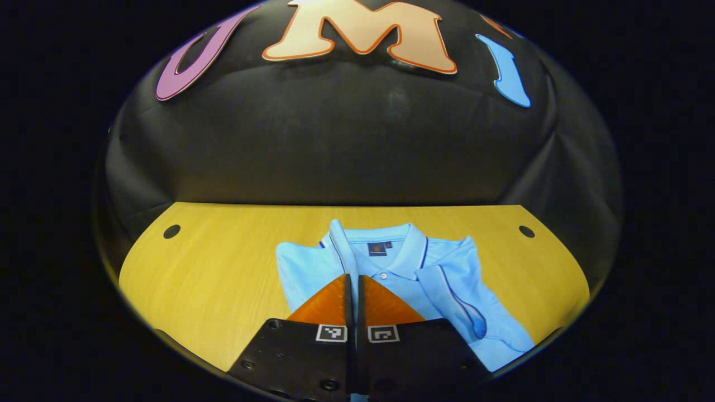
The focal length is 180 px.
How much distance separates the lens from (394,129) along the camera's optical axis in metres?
0.28

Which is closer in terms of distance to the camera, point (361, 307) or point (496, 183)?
point (361, 307)

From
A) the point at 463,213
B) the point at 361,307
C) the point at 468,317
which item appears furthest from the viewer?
the point at 463,213

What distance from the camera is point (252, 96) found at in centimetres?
20.9

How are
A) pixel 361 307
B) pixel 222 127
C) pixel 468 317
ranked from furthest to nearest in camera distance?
pixel 222 127, pixel 468 317, pixel 361 307

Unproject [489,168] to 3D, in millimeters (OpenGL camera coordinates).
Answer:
(314, 94, -334)

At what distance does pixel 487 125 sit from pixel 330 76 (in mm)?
322

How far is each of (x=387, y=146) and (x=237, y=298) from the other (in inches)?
13.59

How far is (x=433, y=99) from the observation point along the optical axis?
241 millimetres

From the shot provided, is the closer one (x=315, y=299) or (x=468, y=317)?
(x=315, y=299)

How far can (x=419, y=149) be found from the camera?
0.30 meters

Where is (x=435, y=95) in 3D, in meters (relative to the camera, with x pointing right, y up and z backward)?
(0.138, 0.215, -0.236)

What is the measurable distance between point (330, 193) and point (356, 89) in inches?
8.79

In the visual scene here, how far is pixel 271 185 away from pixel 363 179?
0.18 meters

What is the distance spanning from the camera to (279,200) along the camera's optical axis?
34.5cm

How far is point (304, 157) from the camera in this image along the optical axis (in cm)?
29.4

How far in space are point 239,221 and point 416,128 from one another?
0.38 metres

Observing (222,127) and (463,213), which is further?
(463,213)

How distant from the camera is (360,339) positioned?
0.191 feet

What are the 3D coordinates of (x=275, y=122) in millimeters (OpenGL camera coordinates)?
(-136, 154, -247)

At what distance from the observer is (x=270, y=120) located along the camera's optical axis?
243 mm

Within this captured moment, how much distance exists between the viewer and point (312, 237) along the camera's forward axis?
0.885 feet

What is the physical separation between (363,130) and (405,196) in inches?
6.93
